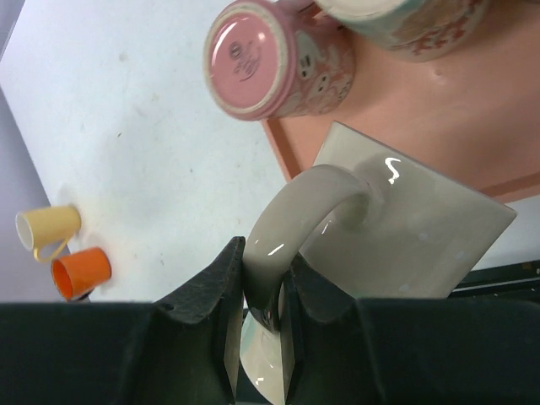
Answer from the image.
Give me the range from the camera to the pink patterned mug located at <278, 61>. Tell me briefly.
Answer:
0.22 metres or so.
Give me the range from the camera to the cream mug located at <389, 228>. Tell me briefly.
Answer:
0.12 metres or so.
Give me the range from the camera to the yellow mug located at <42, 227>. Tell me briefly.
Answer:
0.68 metres or so.
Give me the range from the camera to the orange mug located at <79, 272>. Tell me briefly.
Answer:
0.66 metres or so.
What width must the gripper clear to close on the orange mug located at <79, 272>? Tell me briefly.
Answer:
Close to 0.11 metres.
